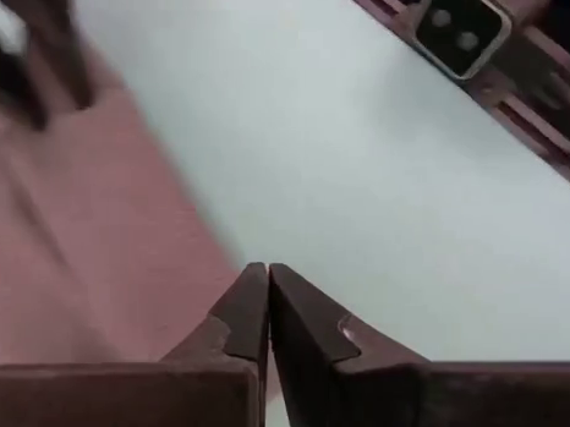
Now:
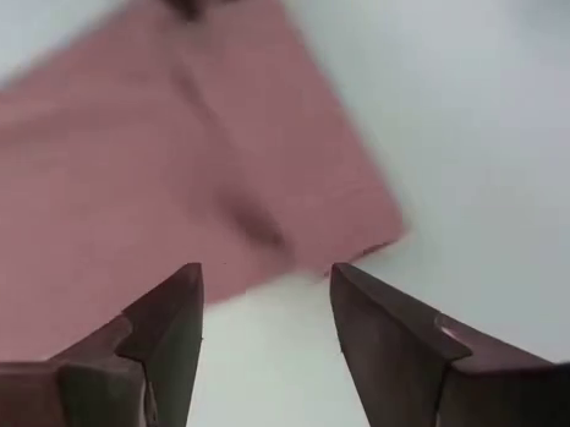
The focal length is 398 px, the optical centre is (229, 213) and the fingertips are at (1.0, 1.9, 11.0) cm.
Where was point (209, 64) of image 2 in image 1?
[52, 179]
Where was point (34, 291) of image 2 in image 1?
out of view
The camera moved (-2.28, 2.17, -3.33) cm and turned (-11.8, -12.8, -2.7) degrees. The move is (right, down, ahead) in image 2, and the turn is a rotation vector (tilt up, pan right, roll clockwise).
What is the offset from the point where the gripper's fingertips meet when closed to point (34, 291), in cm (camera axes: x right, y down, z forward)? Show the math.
In image 1: out of view, so can't triangulate
Estimated depth ~ 27.8 cm
Right of the camera = (x - centre x) * depth / focal length = (34 - 229) * 27.8 / 398 = -13.6 cm
Down from the camera = (y - centre y) * depth / focal length = (291 - 213) * 27.8 / 398 = 5.4 cm
Offset = (right, down, depth) - fingertips = (-13.6, 5.4, 27.8) - (1.0, 1.9, 11.0) = (-14.6, 3.5, 16.8) cm
Between the fingers? no
